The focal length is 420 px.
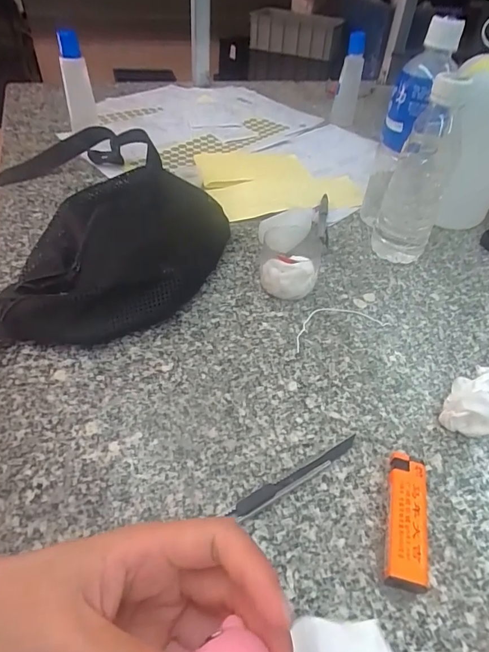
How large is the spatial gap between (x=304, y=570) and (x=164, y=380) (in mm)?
167

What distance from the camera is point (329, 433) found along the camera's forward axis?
299mm

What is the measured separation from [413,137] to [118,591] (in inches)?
16.55

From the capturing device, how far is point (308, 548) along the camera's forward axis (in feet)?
0.789

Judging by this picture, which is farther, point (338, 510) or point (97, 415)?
point (97, 415)

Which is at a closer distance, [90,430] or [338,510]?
[338,510]

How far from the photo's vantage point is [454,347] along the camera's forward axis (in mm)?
369

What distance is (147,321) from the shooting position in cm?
36.5

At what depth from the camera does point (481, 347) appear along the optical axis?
372mm

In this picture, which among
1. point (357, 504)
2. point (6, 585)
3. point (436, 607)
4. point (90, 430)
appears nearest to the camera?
point (6, 585)

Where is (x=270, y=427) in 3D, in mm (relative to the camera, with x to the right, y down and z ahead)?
(19, 74, 300)

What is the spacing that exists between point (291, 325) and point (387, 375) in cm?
9.5

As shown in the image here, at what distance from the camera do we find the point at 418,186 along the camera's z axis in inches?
16.08

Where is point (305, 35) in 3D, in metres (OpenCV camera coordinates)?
(0.345, -1.619, 2.412)

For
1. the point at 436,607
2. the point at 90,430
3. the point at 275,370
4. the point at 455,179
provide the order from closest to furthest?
the point at 436,607 → the point at 90,430 → the point at 275,370 → the point at 455,179

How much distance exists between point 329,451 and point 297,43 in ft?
9.145

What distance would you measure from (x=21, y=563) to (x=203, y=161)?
56.5cm

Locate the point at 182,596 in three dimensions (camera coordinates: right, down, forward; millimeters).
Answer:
(-25, 111, 169)

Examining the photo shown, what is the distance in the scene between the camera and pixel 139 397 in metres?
0.315

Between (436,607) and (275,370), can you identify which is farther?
(275,370)

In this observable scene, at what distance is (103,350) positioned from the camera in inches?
13.65

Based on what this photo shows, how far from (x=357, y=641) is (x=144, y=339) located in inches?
10.05

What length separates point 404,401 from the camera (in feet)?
1.058
